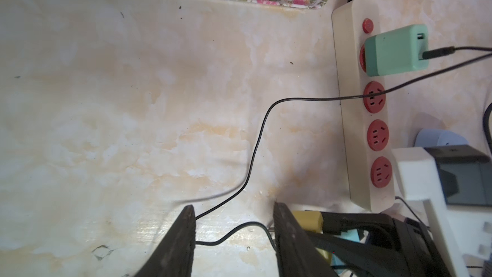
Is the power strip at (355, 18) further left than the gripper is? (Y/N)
N.
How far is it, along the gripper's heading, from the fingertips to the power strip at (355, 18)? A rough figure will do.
Approx. 18 cm.
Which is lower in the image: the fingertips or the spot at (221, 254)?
The spot at (221, 254).
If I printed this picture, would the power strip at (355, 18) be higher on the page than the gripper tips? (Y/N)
Y.
